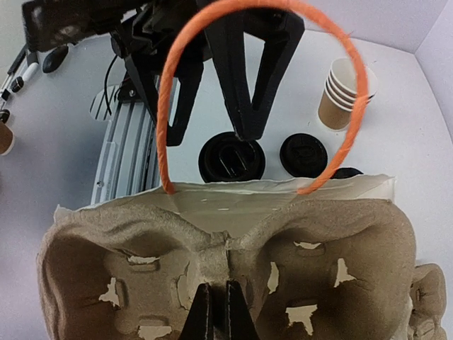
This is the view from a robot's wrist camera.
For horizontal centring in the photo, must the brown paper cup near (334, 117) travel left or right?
Left
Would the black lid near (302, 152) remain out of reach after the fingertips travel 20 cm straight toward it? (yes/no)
Yes
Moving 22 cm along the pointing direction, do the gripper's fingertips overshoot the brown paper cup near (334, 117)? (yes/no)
No
